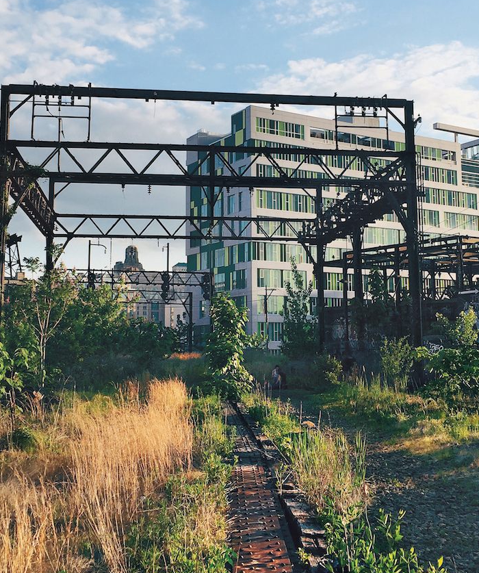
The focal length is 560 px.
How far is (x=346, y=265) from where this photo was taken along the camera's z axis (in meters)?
28.6

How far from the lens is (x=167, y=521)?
5.78m

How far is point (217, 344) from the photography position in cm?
1551

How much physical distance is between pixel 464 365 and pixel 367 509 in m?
5.46

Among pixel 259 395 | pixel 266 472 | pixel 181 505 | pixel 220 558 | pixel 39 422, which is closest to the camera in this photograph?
pixel 220 558

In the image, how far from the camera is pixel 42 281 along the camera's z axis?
16551mm

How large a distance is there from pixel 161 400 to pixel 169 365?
9605 mm

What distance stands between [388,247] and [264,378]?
37.4 feet

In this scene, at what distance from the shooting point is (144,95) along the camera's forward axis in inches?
632

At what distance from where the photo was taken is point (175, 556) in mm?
5032

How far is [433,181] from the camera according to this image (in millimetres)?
73119

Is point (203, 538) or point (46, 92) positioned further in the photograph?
point (46, 92)

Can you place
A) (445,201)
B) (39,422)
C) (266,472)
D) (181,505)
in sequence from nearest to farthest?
(181,505), (266,472), (39,422), (445,201)

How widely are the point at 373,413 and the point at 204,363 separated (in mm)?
12222

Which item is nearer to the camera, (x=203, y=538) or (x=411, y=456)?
(x=203, y=538)

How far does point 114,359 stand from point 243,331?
18.5ft

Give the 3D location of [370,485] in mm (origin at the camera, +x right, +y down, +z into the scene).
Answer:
(1804, 2727, 7756)

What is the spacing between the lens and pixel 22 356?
12.2 metres

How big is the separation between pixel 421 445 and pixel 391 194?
9860 millimetres

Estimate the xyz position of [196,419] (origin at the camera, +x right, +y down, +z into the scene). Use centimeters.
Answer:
(-90, 275, 1163)

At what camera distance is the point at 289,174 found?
6346cm

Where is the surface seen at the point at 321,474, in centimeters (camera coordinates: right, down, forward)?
(104, 237, 713)
